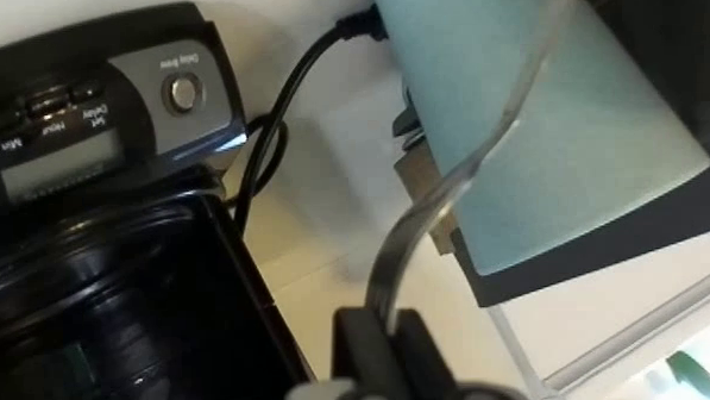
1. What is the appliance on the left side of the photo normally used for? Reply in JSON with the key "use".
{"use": "brewing coffee"}
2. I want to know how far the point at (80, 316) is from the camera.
38.9 centimeters.
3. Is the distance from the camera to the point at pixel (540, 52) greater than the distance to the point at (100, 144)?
Yes.
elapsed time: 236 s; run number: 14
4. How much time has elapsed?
236 s
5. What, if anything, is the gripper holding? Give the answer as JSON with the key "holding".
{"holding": "a shiny metal utensil"}
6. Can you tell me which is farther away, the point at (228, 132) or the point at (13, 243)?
The point at (228, 132).
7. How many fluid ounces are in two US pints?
Two US pints contain 32 US fluid ounces.
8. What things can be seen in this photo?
There is a black coffee maker, a black power cord, a pale blue-green object with a dark base, a small brown object, and a shiny metal utensil in a gripper.
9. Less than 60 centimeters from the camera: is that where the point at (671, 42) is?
Yes.
